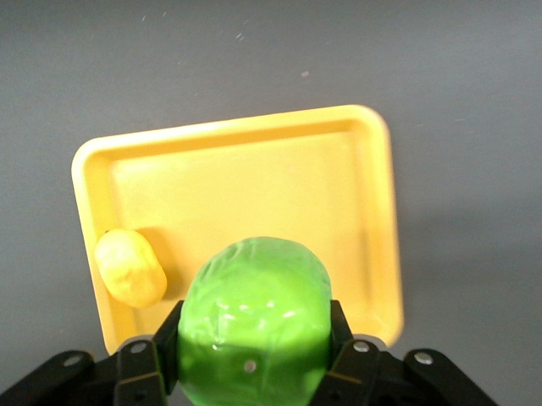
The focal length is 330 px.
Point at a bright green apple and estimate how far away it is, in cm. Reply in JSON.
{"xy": [254, 321], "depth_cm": 11.3}
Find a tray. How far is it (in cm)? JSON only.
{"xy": [356, 194], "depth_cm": 36.0}
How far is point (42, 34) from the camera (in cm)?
35.4
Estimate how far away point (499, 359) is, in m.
0.378
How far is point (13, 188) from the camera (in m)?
0.375
